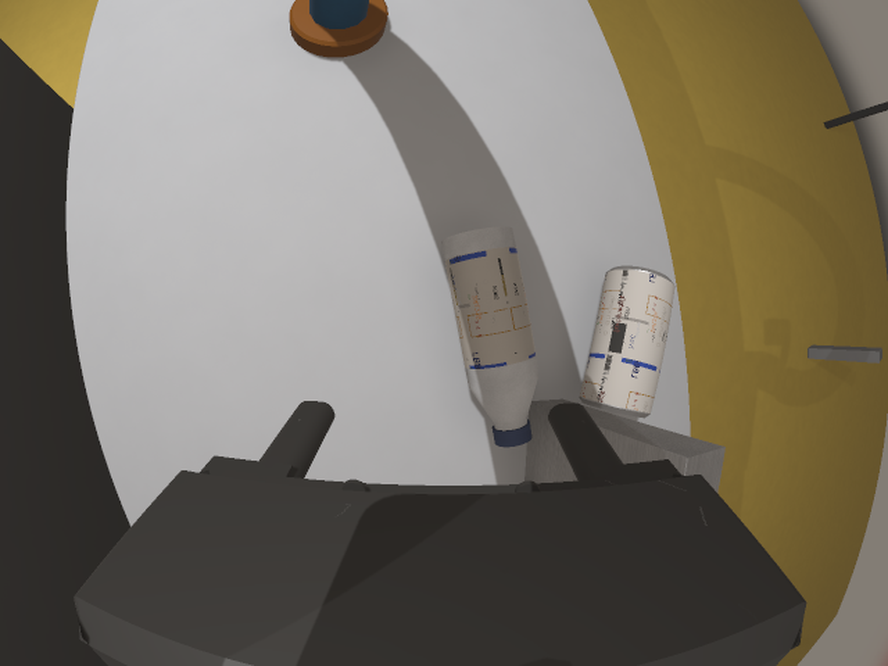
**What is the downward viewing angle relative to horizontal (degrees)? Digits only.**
75

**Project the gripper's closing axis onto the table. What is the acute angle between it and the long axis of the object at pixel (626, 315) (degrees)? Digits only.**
76

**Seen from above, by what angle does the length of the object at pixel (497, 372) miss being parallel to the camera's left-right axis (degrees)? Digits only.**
79

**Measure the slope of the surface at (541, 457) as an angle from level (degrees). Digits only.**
90

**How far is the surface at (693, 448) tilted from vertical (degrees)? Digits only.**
1

